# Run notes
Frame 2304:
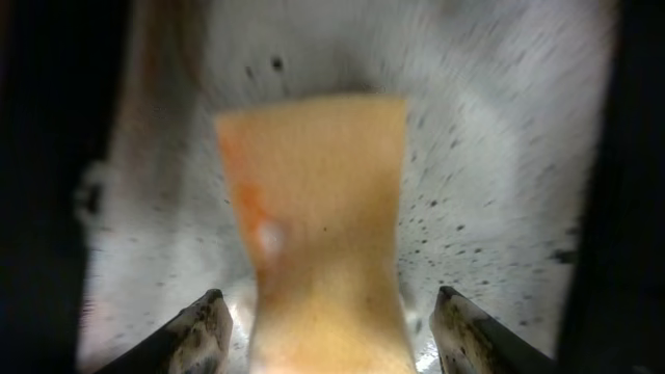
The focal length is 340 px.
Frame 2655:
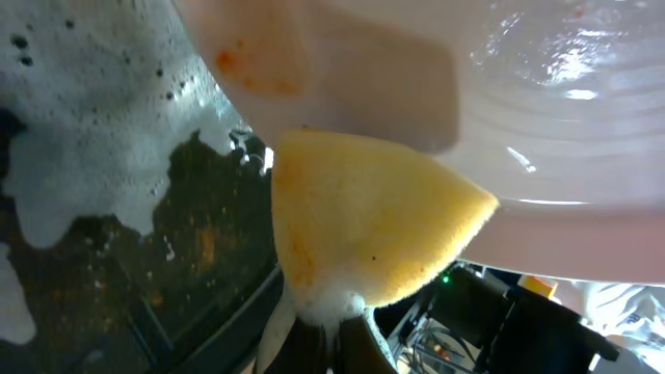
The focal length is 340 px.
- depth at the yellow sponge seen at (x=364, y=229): 7.9 centimeters.
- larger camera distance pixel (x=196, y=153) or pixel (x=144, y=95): Pixel (x=196, y=153).
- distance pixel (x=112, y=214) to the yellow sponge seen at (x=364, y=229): 8.8 centimeters.
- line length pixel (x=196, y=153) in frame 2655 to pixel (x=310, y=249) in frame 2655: 7.3 centimeters.
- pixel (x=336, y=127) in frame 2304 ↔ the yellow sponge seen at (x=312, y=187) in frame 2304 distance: 1.9 centimeters.
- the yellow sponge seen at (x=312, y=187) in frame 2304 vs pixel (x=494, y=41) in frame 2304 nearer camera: The yellow sponge seen at (x=312, y=187) in frame 2304.
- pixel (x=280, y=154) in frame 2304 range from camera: 9.7 centimeters.
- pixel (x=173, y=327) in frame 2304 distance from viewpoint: 7.0 centimeters.
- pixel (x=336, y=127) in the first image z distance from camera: 9.8 centimeters.
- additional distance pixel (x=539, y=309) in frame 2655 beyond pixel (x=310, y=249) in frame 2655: 21.2 centimeters.
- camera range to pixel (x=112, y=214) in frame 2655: 11.2 centimeters.
